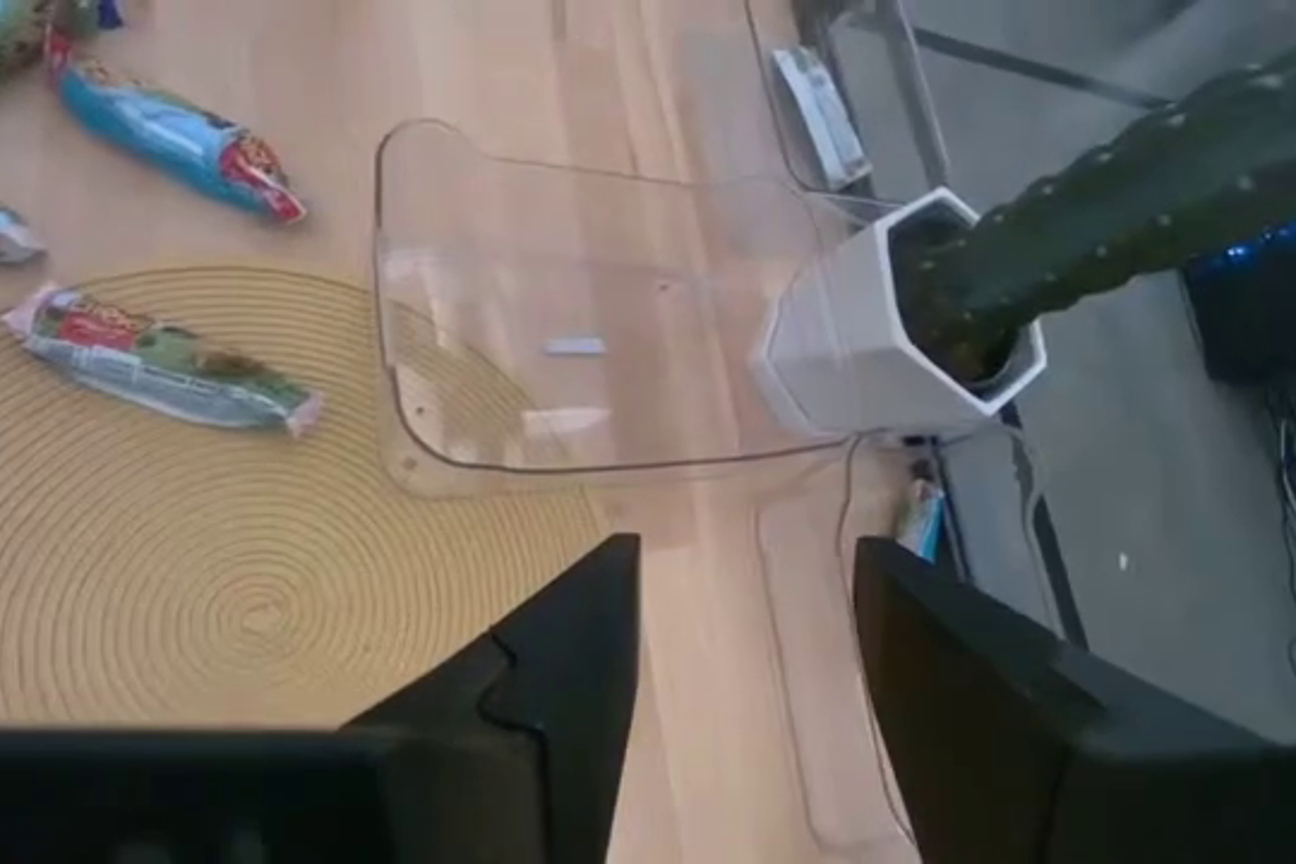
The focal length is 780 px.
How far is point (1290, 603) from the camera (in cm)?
245.1
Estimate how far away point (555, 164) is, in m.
0.514
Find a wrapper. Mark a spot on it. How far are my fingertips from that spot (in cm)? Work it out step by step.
Where the fingertips would meet: at (755, 561), depth ≈ 10.9 cm
Wrapper: at (138, 358), depth ≈ 34.7 cm
Ahead = object depth - fingertip depth = 34.7 - 10.9 = 23.8 cm
Right of the fingertips ≈ -25.5 cm
Down from the fingertips ≈ -5.0 cm
Distance = √(ahead² + right² + down²) = √(23.8² + (-25.5)² + (-5.0)²) = 35.2 cm
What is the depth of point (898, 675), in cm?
8.9
